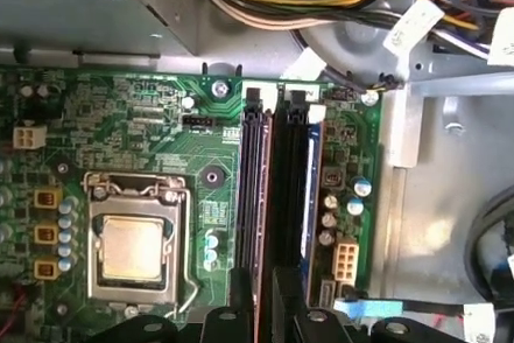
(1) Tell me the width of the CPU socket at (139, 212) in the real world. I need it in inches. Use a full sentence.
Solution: The width across the CPU socket at (139, 212) works out to 2.0 inches.
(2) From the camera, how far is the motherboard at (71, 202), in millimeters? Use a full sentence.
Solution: Looking through the camera, the motherboard at (71, 202) is about 229 millimeters away.
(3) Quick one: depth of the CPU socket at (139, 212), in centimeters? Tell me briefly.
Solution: The depth of the CPU socket at (139, 212) is 22.7 centimeters.
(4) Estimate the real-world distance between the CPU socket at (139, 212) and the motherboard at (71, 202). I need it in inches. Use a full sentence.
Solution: A straight line from the CPU socket at (139, 212) to the motherboard at (71, 202) would be 1.4 inches long.
